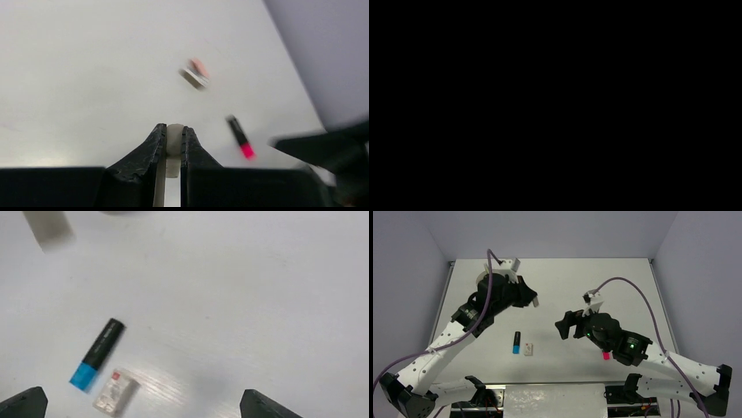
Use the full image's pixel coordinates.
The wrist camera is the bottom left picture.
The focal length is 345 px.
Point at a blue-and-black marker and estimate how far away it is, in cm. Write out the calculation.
Position in the image: (96, 353)
Endpoints: (77, 386), (118, 320)
Apparent size = √((118 - 77)² + (386 - 320)²) = 78 px
True size ≈ 10.3 cm
Depth = focal length · true size / apparent size = 345 · 10.3 / 78 = 45.6 cm
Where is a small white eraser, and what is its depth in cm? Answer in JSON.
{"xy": [115, 392], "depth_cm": 42.4}
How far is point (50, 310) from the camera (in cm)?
52.9
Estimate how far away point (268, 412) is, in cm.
11.3
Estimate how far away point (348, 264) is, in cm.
39.5
